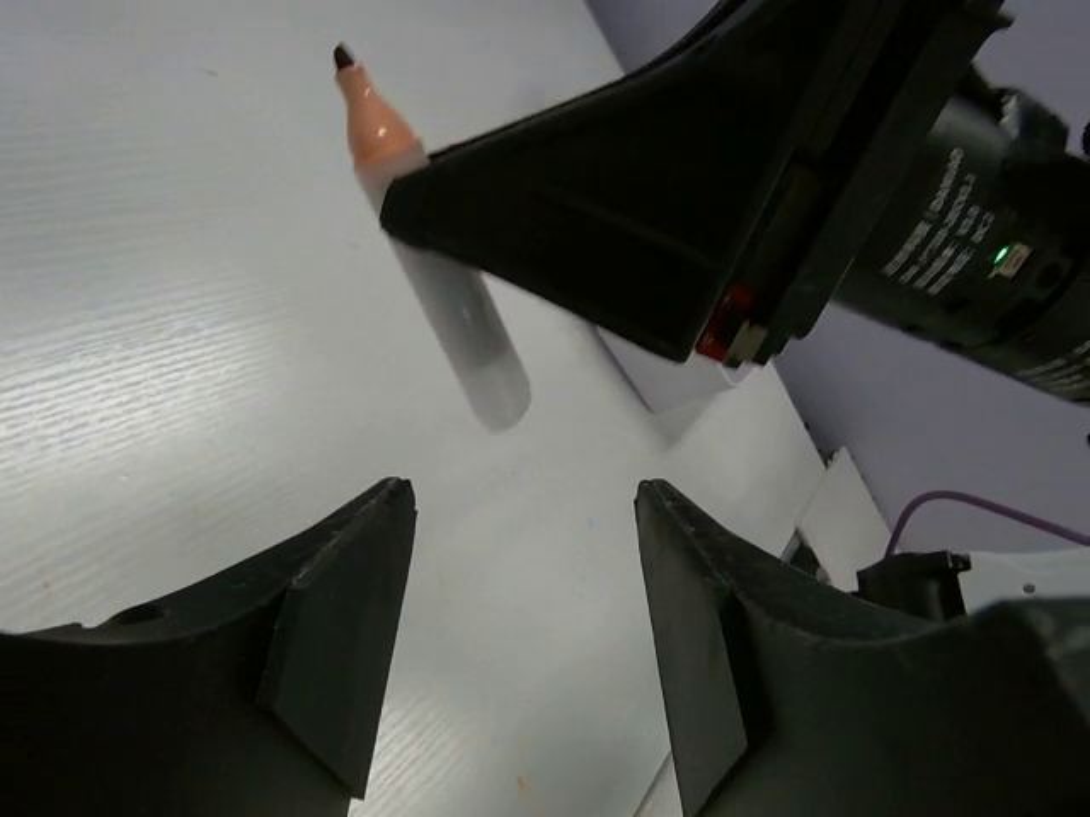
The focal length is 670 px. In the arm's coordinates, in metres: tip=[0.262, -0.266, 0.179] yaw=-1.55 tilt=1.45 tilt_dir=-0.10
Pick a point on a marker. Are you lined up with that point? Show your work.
Marker: pixel (457, 332)
Spot straight below the gripper: (243, 618)
Offset right in the picture ≈ -0.012 m (as if seen from straight overhead; perspective puts the point's pixel right of the landing spot)
Offset up in the picture ≈ 0.046 m
Picture right, in the arm's axes = (cos(yaw), sin(yaw)) = (cos(-1.55), sin(-1.55)) = (0.021, -1.000)
Picture up, in the arm's axes = (-sin(yaw), cos(yaw)) = (1.000, 0.021)
Move = offset right · picture right + offset up · picture up = -0.012 · (0.021, -1.000) + 0.046 · (1.000, 0.021) = (0.046, 0.013) m
Target = tip + move = (0.262, -0.266) + (0.046, 0.013) = (0.308, -0.253) m
Distance to move = √(0.046² + 0.013²) = 0.048 m
Lined up (within 0.02 m)? 0.048 ≥ 0.02, so no
